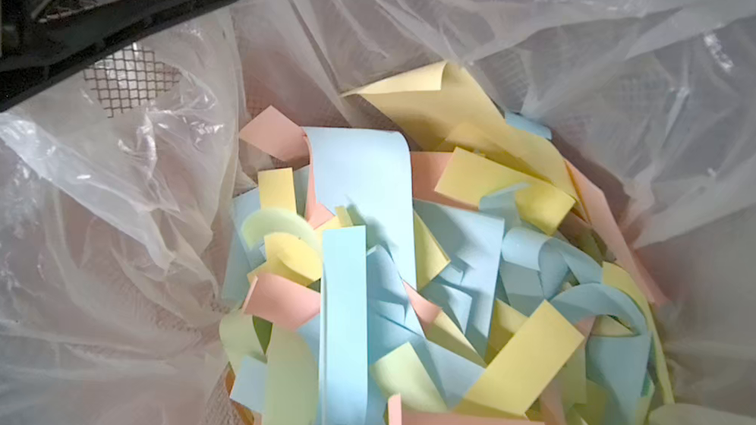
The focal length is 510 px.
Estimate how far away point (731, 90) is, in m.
0.11
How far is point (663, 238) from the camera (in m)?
0.16
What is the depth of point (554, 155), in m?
0.19
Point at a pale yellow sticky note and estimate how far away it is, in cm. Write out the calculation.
Position in the image: (474, 177)
Opposite edges: (446, 169), (565, 215)
Size in the image = √((565 − 446)² + (215 − 169)²) = 128 px
Physical size ≈ 5.0 cm
Depth = focal length × physical size ÷ size in the image = 510 × 5.0 ÷ 128 = 19.9 cm
